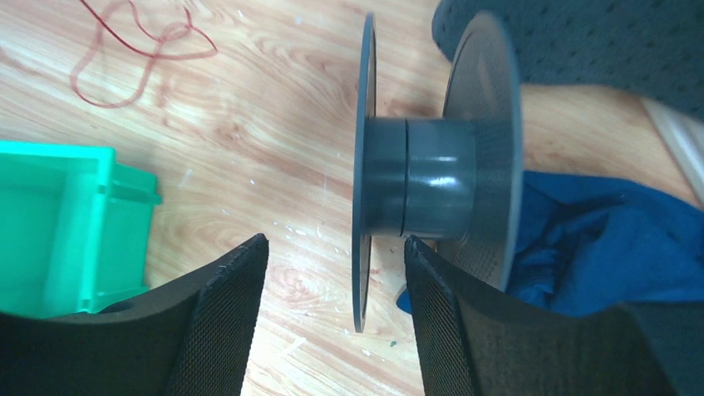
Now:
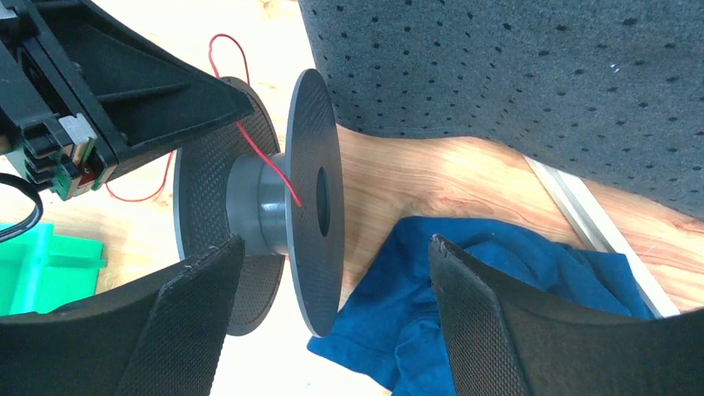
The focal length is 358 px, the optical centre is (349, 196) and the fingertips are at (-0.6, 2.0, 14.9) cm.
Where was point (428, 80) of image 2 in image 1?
[606, 8]
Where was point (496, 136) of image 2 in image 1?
[644, 85]
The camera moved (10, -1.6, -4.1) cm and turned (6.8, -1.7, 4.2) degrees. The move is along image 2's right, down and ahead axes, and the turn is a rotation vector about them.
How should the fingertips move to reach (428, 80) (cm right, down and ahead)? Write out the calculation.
Same point in image 1: (606, 8)
Lens distortion: small
Corrected for the turn = (606, 8) rotated by (-6.8, 1.7, -4.2) degrees = (595, 38)
Shift in x = 595 - 428 = 167 px
Pixels from centre = 595 - 349 = 246 px
Depth = (focal length * move right - pixels from centre * move ahead) / shift = (358 * 10 - 246 * (-4.1)) / 167 = (3580 - (-1008.6)) / 167 = 4588.6 / 167 = 27.5 cm
Right of the camera = (x - centre x) * depth / focal length = (428 - 349) * 27.5 / 358 = 6.1 cm
Down from the camera = (y - centre y) * depth / focal length = (80 - 196) * 27.5 / 358 = -8.9 cm
From the fingertips = (right, down, depth) - fingertips = (6.1, -8.9, 27.5) - (-0.6, 2.0, 14.9) = (6.7, -10.9, 12.6) cm
Would the fingertips close on that exact spot? no
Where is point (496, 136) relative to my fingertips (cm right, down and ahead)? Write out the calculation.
Same point in image 1: (644, 85)
Lens distortion: small
Corrected for the turn = (644, 85) rotated by (-6.8, 1.7, -4.2) degrees = (645, 107)
Shift in x = 645 - 496 = 149 px
Pixels from centre = 645 - 349 = 296 px
Depth = (focal length * move right - pixels from centre * move ahead) / shift = (358 * 10 - 296 * (-4.1)) / 149 = (3580 - (-1213.6)) / 149 = 4793.6 / 149 = 32.2 cm
Right of the camera: about 13.3 cm
Down from the camera: about -5.5 cm
From the fingertips = (right, down, depth) - fingertips = (13.3, -5.5, 32.2) - (-0.6, 2.0, 14.9) = (13.9, -7.5, 17.3) cm
Would the fingertips close on that exact spot? no
